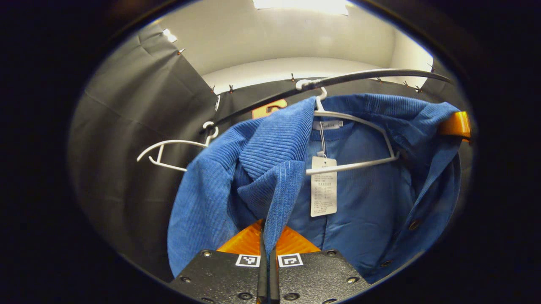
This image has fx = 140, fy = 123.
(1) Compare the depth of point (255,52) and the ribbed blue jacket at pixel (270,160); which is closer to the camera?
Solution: That's the ribbed blue jacket at pixel (270,160).
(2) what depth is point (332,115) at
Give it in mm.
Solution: Roughly 176 mm from the viewpoint.
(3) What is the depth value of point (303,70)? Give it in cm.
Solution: About 141.9 cm.
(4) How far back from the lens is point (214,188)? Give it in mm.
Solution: About 112 mm.
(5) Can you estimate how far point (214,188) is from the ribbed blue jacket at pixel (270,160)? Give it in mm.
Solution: About 59 mm, straight-line.
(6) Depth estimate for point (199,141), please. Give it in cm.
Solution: I'd estimate 84.0 cm.
